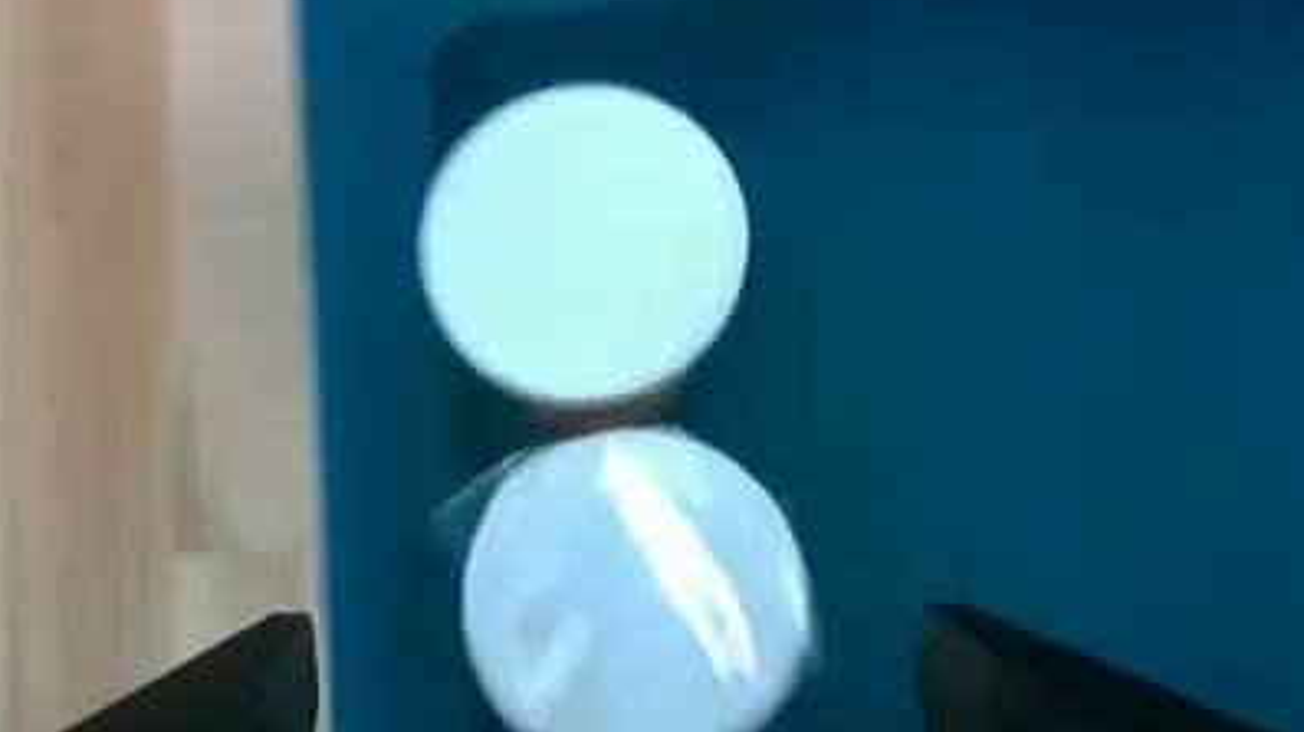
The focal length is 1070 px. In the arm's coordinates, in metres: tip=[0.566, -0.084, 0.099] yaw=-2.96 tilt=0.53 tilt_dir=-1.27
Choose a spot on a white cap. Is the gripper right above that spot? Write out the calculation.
White cap: pixel (586, 228)
Going straight down, the gripper lands at: (606, 657)
Error right in the picture ≈ -0.002 m
Error up in the picture ≈ 0.058 m
Picture right, in the arm's axes = (cos(yaw), sin(yaw)) = (cos(-2.96), sin(-2.96)) = (-0.984, -0.181)
Picture up, in the arm's axes = (-sin(yaw), cos(yaw)) = (0.181, -0.984)
Move = error right × picture right + error up × picture up = -0.002 × (-0.984, -0.181) + 0.058 × (0.181, -0.984) = (0.012, -0.057) m
Target = tip + move = (0.566, -0.084) + (0.012, -0.057) = (0.578, -0.141) m
Length of the move = √(0.012² + (-0.057)²) = 0.058 m
Lined up (within 0.02 m)? 0.058 ≥ 0.02, so no
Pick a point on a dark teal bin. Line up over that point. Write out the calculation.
Dark teal bin: pixel (1128, 109)
Going straight down, the gripper lands at: (606, 657)
Error right in the picture ≈ 0.109 m
Error up in the picture ≈ 0.109 m
Picture right, in the arm's axes = (cos(yaw), sin(yaw)) = (cos(-2.96), sin(-2.96)) = (-0.984, -0.181)
Picture up, in the arm's axes = (-sin(yaw), cos(yaw)) = (0.181, -0.984)
Move = error right × picture right + error up × picture up = 0.109 × (-0.984, -0.181) + 0.109 × (0.181, -0.984) = (-0.088, -0.127) m
Target = tip + move = (0.566, -0.084) + (-0.088, -0.127) = (0.478, -0.211) m
Length of the move = √((-0.088)² + (-0.127)²) = 0.155 m
Lined up to begin with (within 0.02 m)? 0.155 ≥ 0.02, so no
